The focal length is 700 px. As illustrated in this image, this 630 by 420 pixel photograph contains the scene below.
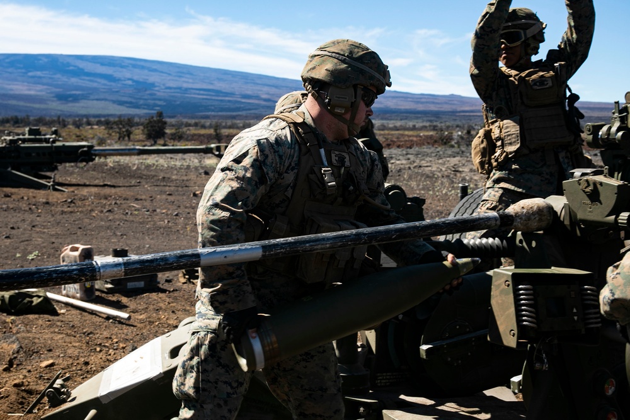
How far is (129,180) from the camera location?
1995 centimetres

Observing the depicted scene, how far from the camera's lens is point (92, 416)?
3.91m

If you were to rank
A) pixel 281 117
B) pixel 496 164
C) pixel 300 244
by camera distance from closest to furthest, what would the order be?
1. pixel 300 244
2. pixel 281 117
3. pixel 496 164

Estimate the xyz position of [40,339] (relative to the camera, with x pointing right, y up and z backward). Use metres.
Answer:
(-2.32, -1.09, -5.92)

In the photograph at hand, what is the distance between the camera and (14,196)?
49.8 ft

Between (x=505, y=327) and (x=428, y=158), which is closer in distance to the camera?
(x=505, y=327)

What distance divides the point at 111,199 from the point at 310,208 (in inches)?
522

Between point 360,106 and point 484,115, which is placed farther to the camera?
point 484,115

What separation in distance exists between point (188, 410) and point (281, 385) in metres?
0.49

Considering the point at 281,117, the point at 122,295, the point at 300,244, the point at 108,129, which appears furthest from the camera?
the point at 108,129

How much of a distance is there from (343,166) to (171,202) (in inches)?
494

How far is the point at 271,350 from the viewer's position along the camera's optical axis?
284 cm

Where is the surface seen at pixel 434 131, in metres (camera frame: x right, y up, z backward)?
(12.31, 8.12, -72.19)

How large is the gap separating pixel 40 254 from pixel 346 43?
7608mm

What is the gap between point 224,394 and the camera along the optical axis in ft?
10.2

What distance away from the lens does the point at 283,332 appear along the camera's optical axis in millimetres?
2879

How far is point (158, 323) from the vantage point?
268 inches

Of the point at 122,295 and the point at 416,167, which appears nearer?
the point at 122,295

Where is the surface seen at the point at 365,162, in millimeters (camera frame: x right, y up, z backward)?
(265, 250, -3662)

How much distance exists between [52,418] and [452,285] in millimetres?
2387

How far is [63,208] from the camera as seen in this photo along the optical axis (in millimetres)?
14062

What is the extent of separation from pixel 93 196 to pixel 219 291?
45.7 feet

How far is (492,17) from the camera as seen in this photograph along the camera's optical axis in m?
5.20
